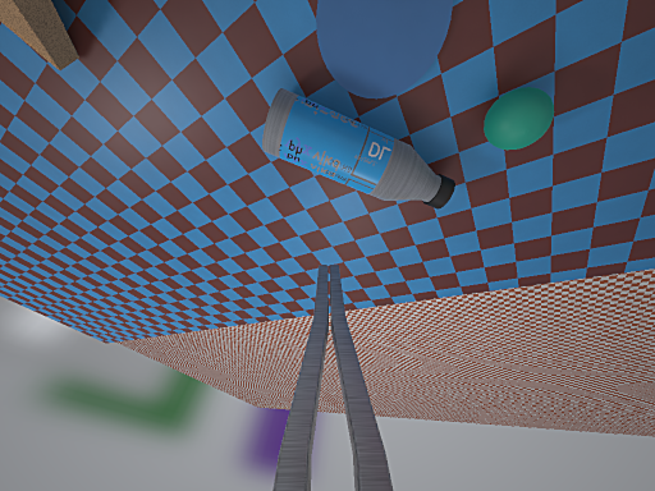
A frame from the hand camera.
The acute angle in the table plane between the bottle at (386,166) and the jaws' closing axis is 20 degrees.
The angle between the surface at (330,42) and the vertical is 90 degrees.
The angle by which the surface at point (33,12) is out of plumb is 0 degrees.
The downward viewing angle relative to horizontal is 43 degrees.
